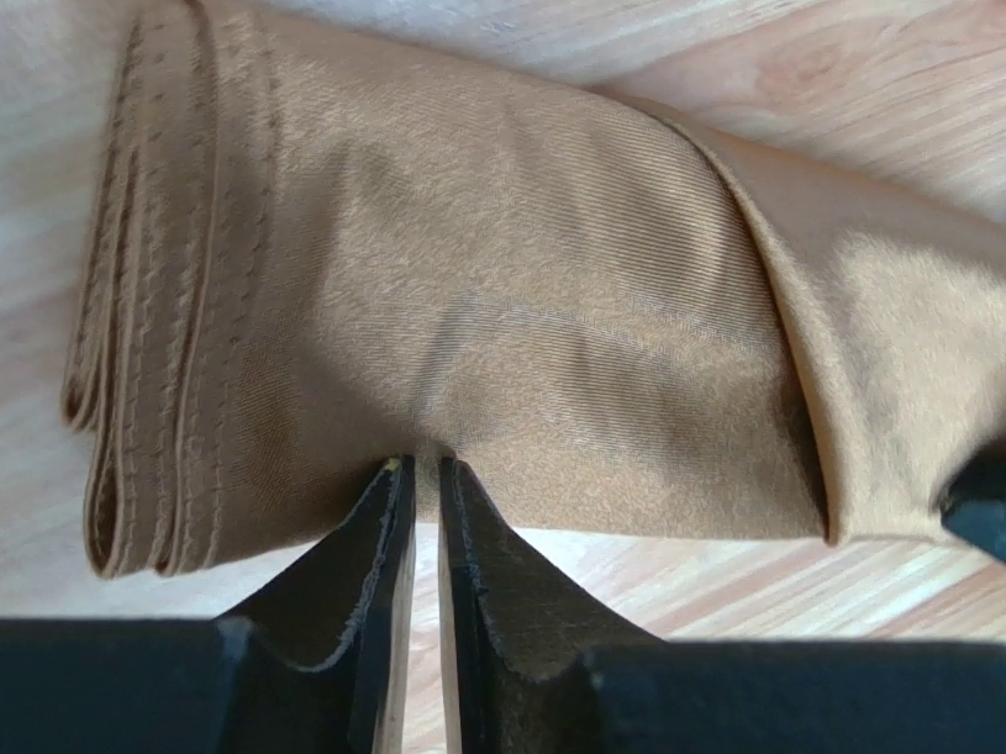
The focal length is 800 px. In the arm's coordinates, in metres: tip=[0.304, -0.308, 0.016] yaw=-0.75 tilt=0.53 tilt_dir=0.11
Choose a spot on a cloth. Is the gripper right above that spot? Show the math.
Cloth: pixel (443, 257)
Going straight down, the gripper lands at: (412, 459)
Error right in the image ≈ 0.002 m
Error up in the image ≈ 0.043 m
Image right, in the arm's axes = (cos(yaw), sin(yaw)) = (cos(-0.75), sin(-0.75)) = (0.732, -0.682)
Image up, in the arm's axes = (-sin(yaw), cos(yaw)) = (0.682, 0.732)
Move = error right · image right + error up · image up = 0.002 · (0.732, -0.682) + 0.043 · (0.682, 0.732) = (0.031, 0.030) m
New position = tip + move = (0.304, -0.308) + (0.031, 0.030) = (0.335, -0.278) m
Distance to move = √(0.031² + 0.030²) = 0.043 m
Lined up (within 0.02 m)? 0.043 ≥ 0.02, so no
